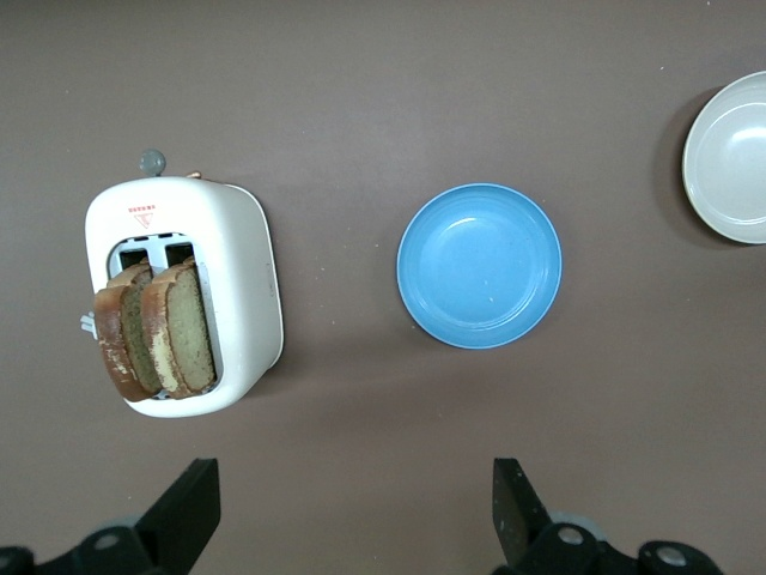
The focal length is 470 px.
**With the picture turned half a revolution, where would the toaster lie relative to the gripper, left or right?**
right

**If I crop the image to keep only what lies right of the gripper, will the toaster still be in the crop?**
no

